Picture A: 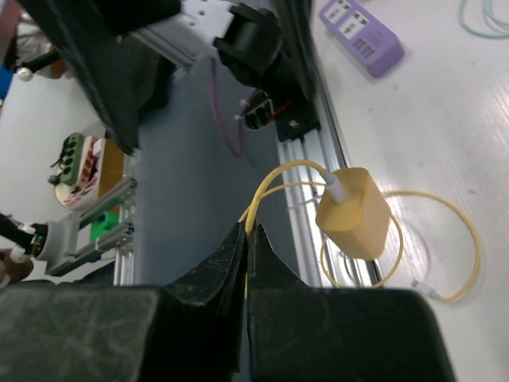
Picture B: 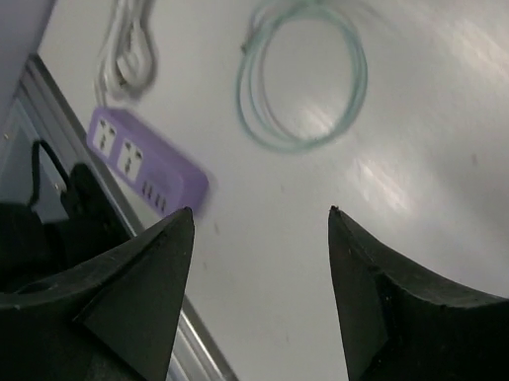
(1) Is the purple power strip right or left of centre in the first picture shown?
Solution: right
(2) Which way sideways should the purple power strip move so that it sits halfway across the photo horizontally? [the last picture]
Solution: right
